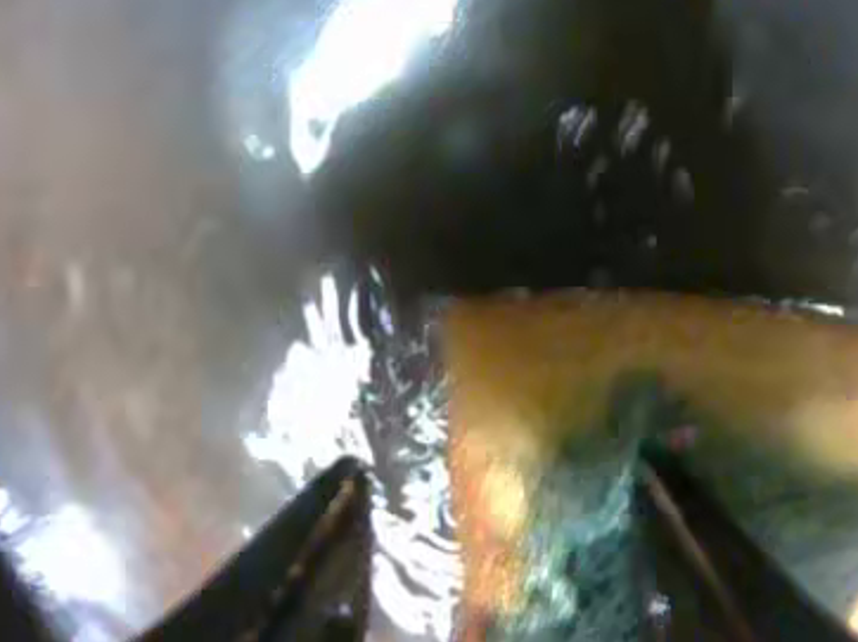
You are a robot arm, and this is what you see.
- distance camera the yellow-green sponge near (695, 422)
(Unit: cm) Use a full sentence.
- The camera sees the yellow-green sponge near (695, 422) at a depth of 7.7 cm.
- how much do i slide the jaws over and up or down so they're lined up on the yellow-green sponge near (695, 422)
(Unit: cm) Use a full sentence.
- The lateral and vertical move bringing the gripper in line with the yellow-green sponge near (695, 422) is 2.0 cm to the right and 2.0 cm up.
